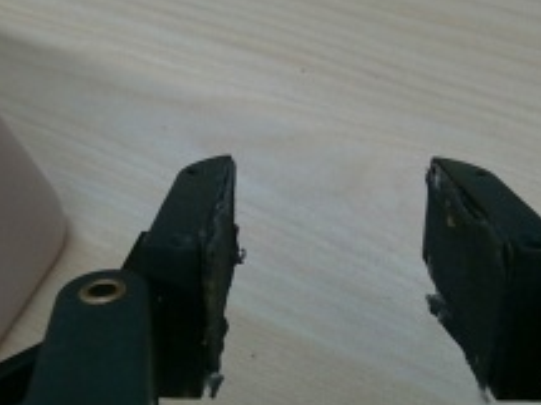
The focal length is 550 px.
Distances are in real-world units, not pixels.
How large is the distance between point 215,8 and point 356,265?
0.445 ft

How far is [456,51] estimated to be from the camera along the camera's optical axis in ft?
0.743

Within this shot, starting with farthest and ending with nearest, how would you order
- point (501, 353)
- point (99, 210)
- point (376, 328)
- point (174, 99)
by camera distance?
point (174, 99) → point (99, 210) → point (376, 328) → point (501, 353)

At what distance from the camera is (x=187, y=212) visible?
0.273 feet

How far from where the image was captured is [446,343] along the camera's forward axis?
0.563 ft

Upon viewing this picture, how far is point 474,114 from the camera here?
0.693 feet

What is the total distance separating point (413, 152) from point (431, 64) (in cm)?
4.5

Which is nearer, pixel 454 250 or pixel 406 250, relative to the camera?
pixel 454 250

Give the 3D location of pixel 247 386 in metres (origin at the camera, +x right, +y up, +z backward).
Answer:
(-0.007, -0.055, -0.169)

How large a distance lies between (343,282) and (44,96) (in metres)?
0.143

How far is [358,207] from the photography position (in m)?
0.194

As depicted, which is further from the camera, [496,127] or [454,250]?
[496,127]

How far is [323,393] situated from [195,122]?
0.111m

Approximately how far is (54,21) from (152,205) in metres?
0.110

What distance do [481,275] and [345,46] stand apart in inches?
6.68

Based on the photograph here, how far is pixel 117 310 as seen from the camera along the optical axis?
68 mm

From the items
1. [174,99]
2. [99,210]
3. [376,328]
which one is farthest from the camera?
[174,99]

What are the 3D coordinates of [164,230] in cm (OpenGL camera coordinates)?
(-1.5, -0.4, -7.9)

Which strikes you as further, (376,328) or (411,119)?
(411,119)

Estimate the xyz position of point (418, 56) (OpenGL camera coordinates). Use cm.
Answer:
(6.3, 6.2, -22.6)

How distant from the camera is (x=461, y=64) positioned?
22.3cm

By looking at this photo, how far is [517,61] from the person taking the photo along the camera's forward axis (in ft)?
0.731

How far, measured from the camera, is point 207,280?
77 mm
